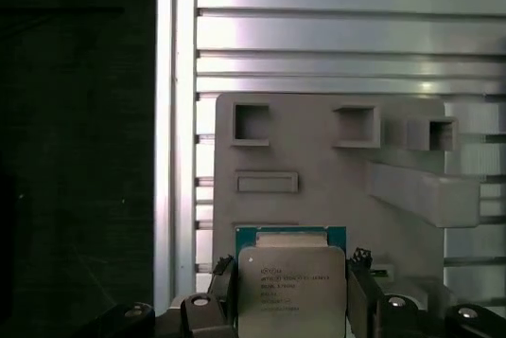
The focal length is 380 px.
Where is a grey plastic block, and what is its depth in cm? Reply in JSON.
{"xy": [444, 200], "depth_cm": 21.3}
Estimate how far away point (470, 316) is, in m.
0.106
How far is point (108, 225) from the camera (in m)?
1.147
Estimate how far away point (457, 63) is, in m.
0.368
